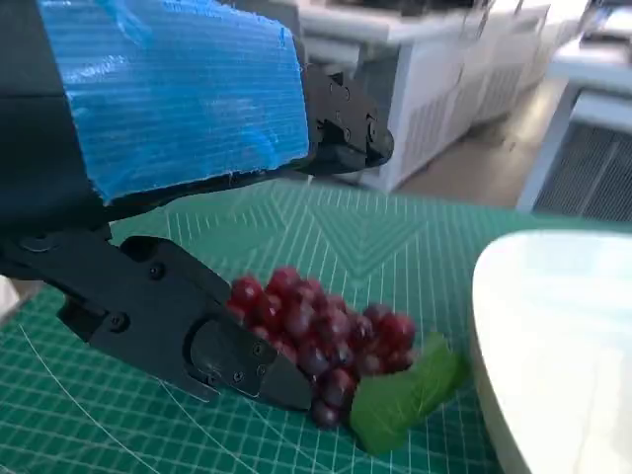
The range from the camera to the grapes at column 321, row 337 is 8 inches.
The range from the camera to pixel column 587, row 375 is 9 inches.
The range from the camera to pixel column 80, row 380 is 9 inches.
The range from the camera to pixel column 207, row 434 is 8 inches.
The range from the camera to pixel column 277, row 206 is 15 inches.
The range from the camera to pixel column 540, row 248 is 11 inches.
